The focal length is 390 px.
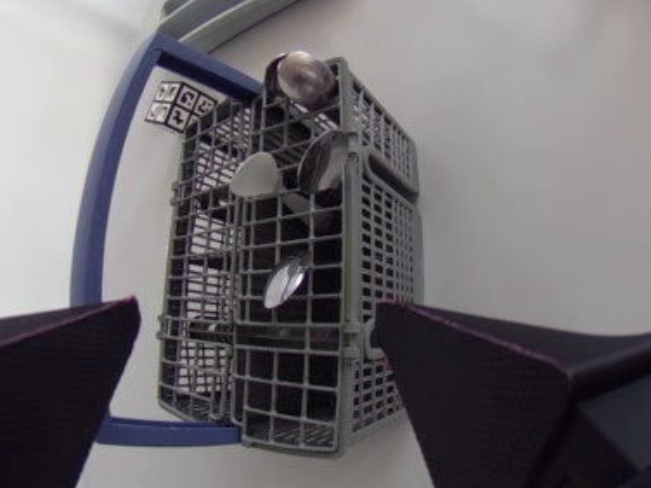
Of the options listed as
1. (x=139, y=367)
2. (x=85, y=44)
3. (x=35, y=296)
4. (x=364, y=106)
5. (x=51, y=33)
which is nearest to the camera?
(x=364, y=106)

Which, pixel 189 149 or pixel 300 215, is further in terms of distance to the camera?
pixel 189 149

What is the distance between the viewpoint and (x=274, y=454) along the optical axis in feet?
1.054

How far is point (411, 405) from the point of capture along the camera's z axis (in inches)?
3.71

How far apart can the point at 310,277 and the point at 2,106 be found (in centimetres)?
70.4

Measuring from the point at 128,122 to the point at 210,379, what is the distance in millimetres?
155

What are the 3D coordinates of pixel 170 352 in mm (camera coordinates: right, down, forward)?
(-102, 75, 244)

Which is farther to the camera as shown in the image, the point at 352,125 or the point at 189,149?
the point at 189,149

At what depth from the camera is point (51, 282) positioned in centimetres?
55.9

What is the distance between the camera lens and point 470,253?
0.886ft

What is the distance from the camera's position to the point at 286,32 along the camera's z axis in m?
0.426

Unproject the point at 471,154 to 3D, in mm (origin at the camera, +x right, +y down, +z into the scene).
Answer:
(114, -65, 281)

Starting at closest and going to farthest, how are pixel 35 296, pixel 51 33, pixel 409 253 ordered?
pixel 409 253, pixel 35 296, pixel 51 33

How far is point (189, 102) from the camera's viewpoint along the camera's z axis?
441 mm

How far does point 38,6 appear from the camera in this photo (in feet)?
1.866

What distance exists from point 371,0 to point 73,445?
0.437m

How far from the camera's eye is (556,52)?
0.248m

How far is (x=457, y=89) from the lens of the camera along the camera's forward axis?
0.966ft

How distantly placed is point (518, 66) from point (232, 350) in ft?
0.965

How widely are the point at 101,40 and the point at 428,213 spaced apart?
0.857 metres

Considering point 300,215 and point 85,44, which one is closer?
point 300,215

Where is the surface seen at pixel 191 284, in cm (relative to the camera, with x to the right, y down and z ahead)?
(-8.9, 2.8, 25.1)

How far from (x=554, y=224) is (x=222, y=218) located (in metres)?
0.225
